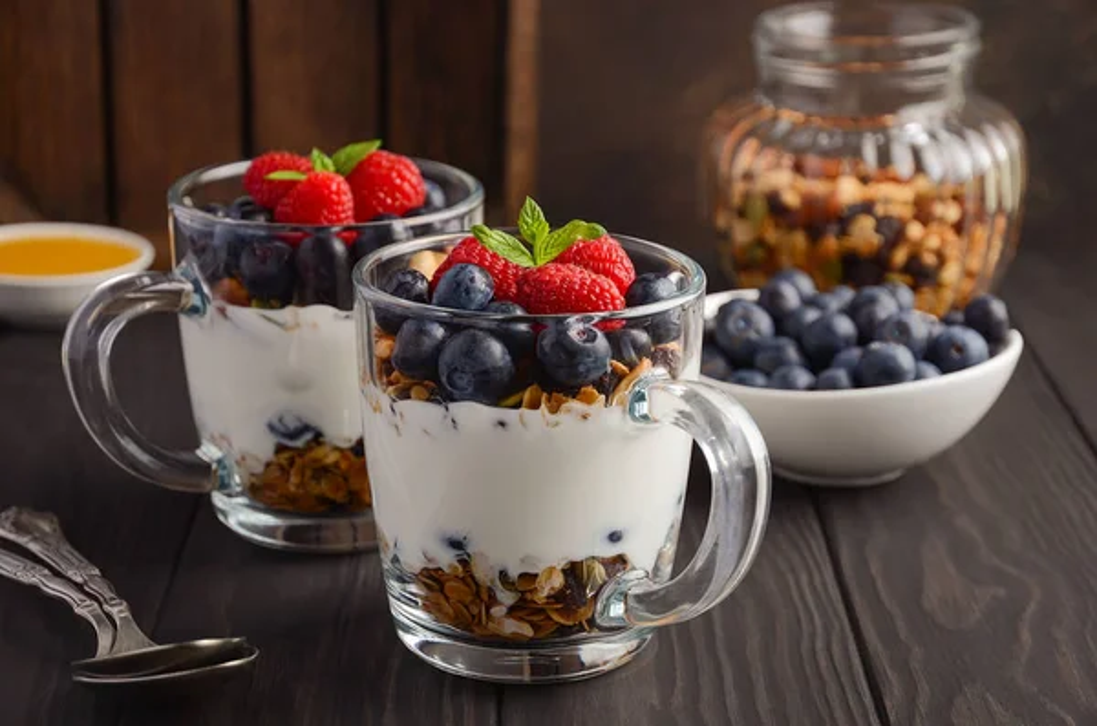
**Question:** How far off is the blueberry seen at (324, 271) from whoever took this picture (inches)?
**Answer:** It's 31.4 in away.

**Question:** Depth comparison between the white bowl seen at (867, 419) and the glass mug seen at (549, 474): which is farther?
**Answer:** My answer is the white bowl.

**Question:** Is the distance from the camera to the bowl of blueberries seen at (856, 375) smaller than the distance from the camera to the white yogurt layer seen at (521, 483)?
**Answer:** no

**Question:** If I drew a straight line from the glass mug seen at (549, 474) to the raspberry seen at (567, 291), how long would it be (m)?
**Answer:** Looks like 0.049 m.

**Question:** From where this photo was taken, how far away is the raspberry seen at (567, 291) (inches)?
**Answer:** I'd estimate 28.5 in.

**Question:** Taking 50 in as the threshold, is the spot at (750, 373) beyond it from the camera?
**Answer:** no

